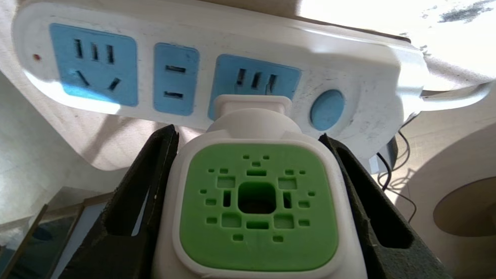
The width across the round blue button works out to 0.020 metres.
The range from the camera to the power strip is 0.137 metres.
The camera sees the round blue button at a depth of 0.151 metres.
